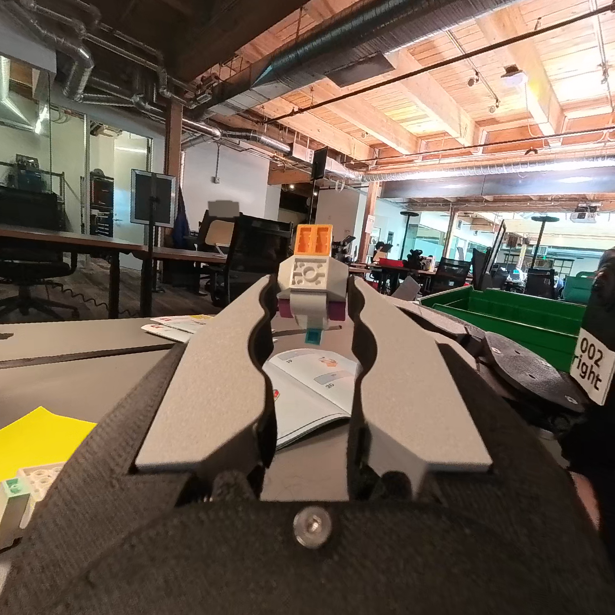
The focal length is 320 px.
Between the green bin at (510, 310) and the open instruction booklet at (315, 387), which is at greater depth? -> It would be the green bin.
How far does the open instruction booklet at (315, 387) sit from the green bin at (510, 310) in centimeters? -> About 46.8 cm, straight-line.
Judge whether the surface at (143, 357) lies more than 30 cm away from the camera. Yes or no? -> Yes
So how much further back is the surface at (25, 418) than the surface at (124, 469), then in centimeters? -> Around 18.9 cm deeper.
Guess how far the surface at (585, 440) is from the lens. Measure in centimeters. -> I'd estimate 16.4 cm.
